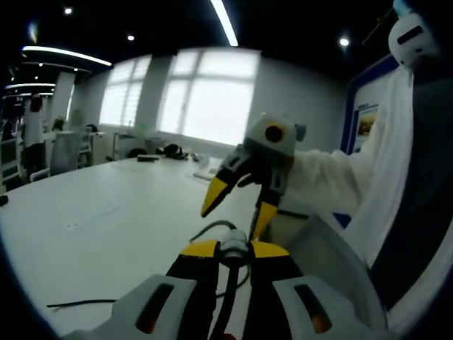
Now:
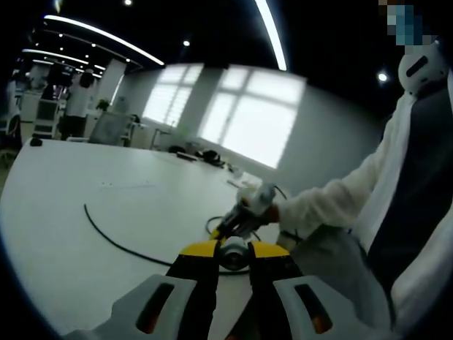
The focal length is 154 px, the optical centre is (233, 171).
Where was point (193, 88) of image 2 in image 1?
[144, 82]
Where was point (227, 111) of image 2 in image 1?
[182, 98]
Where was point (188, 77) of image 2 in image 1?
[138, 71]
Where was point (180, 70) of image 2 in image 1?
[128, 67]
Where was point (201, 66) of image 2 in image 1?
[149, 57]
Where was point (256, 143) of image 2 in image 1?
[217, 125]
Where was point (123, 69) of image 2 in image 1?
[73, 79]
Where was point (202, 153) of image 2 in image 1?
[163, 149]
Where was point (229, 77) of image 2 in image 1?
[179, 62]
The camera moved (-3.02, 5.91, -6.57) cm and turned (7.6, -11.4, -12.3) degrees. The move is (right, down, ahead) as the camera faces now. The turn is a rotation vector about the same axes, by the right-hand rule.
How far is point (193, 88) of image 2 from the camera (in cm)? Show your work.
Match in image 1: (144, 82)
Lens distortion: too large to triangulate
Depth ~ 304.2 cm
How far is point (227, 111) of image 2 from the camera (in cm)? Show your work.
Match in image 1: (182, 98)
Lens distortion: too large to triangulate
Depth ~ 277.6 cm
